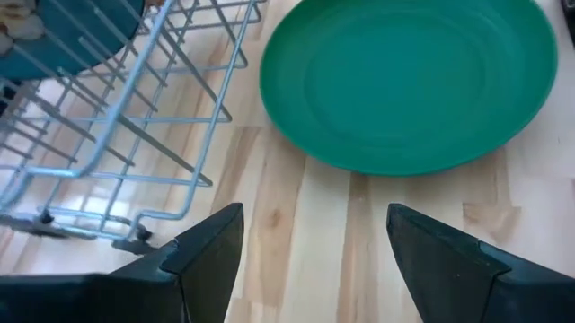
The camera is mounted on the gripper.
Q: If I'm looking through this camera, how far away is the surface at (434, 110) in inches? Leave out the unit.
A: 10.4
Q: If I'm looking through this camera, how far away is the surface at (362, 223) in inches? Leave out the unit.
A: 9.7
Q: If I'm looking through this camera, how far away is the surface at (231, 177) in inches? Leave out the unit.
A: 11.6
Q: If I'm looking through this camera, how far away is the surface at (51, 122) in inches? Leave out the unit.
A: 15.7
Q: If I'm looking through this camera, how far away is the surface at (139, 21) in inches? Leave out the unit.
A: 13.9
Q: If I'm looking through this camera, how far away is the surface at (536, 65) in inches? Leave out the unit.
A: 9.3
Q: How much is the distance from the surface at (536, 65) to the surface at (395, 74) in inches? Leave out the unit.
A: 4.4
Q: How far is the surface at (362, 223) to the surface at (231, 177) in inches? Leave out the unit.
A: 5.3
